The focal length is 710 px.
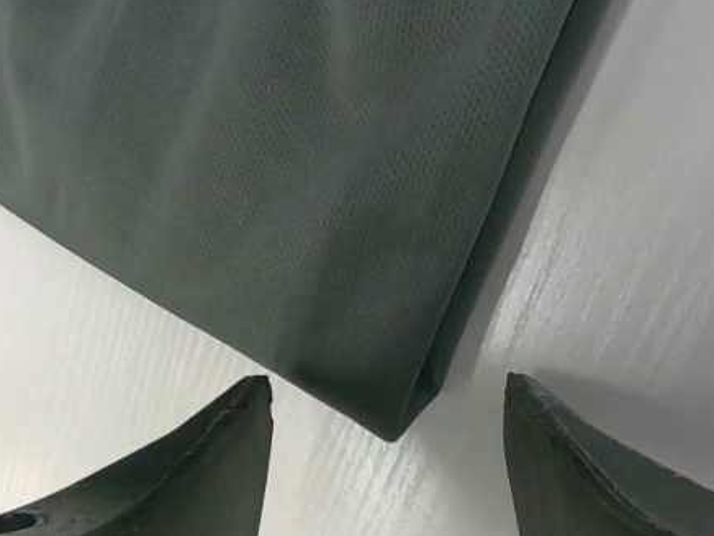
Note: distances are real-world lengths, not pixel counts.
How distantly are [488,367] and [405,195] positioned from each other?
0.136 ft

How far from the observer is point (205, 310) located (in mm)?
188

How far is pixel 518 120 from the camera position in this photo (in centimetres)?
14.2

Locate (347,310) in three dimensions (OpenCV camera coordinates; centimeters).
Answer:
(-0.2, 1.0, 16.6)

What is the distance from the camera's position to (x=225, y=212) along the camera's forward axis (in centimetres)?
17.9

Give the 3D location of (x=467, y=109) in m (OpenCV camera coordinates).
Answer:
(0.023, -0.032, 0.145)

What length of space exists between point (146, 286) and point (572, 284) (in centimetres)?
11.6

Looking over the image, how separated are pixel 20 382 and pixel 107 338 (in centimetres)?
4.4

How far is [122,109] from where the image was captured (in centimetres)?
19.1

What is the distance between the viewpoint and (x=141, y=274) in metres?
0.20

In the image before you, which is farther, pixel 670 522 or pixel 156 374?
pixel 156 374

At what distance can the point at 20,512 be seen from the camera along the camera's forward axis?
0.265 ft

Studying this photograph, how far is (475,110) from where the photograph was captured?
14.3 centimetres

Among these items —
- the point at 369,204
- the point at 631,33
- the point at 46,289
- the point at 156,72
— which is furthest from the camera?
the point at 46,289

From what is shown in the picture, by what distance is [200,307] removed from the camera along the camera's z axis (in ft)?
0.62

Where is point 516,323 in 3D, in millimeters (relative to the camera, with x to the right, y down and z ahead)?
(34, 12, 150)

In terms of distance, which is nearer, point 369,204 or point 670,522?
point 670,522

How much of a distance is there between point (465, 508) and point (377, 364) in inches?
1.50

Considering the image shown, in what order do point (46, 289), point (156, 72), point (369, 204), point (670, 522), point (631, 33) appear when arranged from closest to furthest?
point (670, 522)
point (631, 33)
point (369, 204)
point (156, 72)
point (46, 289)

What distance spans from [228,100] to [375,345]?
0.07 meters

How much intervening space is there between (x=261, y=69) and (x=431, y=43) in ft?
0.14

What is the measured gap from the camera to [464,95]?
14.5 centimetres

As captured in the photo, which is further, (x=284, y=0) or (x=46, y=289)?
(x=46, y=289)
